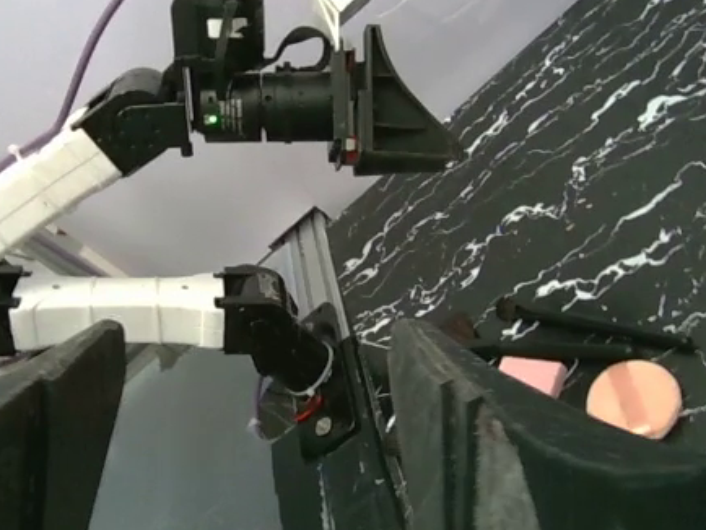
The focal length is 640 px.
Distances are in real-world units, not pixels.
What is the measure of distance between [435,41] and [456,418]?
2.549 ft

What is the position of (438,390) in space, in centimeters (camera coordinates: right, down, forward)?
(1.4, 2.1, 10.6)

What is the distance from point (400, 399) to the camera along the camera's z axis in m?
0.137

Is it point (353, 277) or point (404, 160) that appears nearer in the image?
point (404, 160)

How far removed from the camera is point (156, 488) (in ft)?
2.576

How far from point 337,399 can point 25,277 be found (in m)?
0.322

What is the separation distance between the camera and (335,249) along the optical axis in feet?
2.711

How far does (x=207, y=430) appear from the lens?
784 millimetres

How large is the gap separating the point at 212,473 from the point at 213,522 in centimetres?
6.7

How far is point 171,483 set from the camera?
766 mm

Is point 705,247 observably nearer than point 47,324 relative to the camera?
Yes

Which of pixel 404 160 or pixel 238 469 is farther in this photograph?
pixel 238 469

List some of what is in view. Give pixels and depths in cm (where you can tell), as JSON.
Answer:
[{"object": "compact", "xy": [633, 400], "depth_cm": 42.9}, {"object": "pink palette", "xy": [534, 376]}]

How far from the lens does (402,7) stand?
2.555ft

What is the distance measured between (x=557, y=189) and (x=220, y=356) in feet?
1.631

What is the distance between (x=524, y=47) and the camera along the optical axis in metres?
0.830

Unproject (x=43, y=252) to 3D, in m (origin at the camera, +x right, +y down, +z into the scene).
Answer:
(-0.402, -0.016, 0.794)

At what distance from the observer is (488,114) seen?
0.769 metres
